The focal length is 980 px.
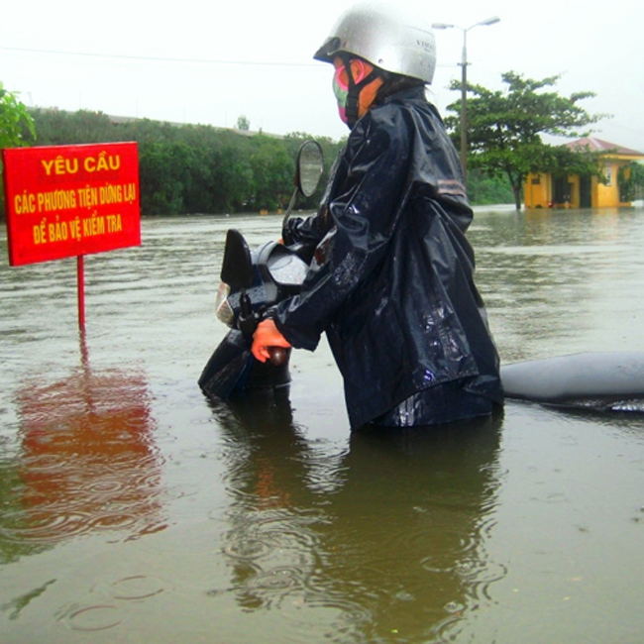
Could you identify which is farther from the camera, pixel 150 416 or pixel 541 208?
pixel 541 208

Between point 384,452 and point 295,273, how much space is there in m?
1.01

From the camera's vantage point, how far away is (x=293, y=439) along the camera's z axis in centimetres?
377

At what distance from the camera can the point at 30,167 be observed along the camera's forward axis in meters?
6.63

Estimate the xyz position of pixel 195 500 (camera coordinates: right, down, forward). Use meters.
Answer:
(-0.38, 0.54, 2.96)

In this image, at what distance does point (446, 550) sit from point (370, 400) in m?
1.24

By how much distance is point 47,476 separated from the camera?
10.8 feet

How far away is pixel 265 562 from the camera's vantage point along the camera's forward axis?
2.42 m

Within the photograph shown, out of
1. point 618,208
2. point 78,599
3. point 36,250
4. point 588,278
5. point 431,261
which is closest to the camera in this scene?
point 78,599

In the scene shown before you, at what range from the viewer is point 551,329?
650 cm

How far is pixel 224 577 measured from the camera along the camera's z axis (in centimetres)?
233

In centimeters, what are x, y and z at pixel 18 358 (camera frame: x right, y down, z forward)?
(-179, 21, 580)

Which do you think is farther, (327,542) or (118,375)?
(118,375)

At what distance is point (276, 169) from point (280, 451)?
2929 inches

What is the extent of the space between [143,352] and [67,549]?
11.2ft

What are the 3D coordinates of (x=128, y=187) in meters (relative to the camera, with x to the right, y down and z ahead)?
(-1.50, -1.04, 7.59)

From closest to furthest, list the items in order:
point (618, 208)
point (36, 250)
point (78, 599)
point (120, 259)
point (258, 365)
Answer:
point (78, 599) → point (258, 365) → point (36, 250) → point (120, 259) → point (618, 208)

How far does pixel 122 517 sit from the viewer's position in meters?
2.81

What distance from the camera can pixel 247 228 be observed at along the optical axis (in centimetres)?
2945

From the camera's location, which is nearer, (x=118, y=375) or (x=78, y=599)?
(x=78, y=599)

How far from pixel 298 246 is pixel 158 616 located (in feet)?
7.97

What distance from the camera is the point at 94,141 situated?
65250 mm

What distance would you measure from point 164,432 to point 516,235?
60.1 ft
